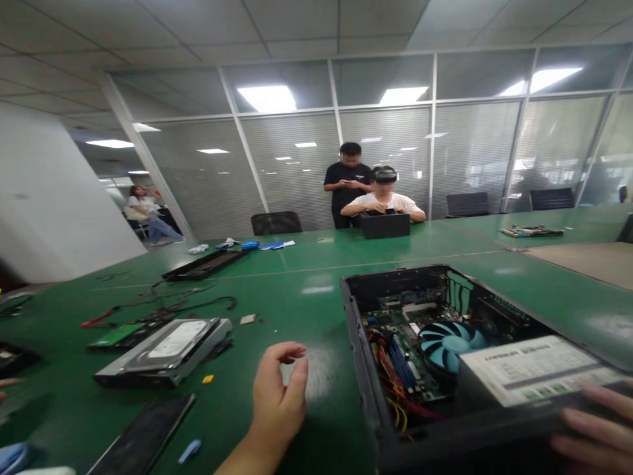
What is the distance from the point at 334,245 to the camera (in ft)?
4.128

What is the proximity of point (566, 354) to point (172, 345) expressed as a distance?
64.8cm

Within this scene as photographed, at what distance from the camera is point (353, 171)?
6.860ft

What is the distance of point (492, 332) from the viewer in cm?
28.4

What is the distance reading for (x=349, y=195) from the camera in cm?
226.4

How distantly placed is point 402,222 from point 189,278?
3.802 ft

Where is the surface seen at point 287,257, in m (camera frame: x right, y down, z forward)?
(-0.149, 0.149, 1.169)

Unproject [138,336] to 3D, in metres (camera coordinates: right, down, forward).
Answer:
(-0.432, 0.330, 0.588)

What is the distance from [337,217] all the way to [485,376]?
2.244 metres

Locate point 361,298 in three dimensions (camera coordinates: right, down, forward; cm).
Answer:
(11.3, 20.2, 49.5)

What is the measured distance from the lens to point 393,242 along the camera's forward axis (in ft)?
3.909

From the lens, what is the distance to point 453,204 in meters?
2.215

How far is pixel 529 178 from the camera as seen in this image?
15.013 feet

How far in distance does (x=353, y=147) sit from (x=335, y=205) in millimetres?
750

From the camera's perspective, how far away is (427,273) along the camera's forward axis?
1.545 feet

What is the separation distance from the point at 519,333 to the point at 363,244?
0.988 metres

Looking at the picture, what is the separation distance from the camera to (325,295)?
2.200 ft
